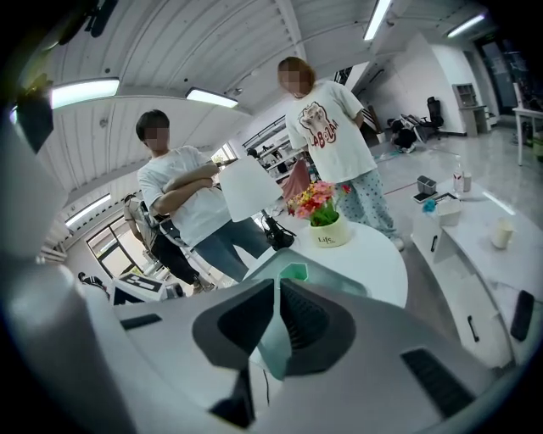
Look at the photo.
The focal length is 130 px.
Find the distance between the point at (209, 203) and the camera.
23.9 inches
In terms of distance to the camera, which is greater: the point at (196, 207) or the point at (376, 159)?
the point at (376, 159)
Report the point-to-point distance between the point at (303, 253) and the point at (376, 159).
143.0 inches
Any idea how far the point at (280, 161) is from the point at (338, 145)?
112.8 inches
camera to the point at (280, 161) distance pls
128.5 inches
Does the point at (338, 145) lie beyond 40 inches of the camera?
no
